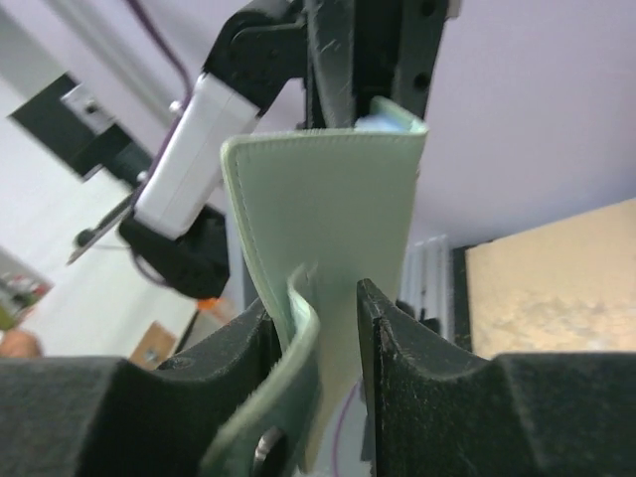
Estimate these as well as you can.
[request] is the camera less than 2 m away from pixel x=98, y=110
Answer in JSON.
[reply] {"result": true}
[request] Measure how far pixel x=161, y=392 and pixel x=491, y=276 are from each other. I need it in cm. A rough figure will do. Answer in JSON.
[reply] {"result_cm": 67}
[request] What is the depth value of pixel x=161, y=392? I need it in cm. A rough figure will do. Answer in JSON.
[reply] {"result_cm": 4}
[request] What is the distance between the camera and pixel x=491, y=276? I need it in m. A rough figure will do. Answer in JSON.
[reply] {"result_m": 0.64}
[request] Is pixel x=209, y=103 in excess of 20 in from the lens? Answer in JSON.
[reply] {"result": false}
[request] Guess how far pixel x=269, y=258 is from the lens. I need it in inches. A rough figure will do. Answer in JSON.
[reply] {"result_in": 5}
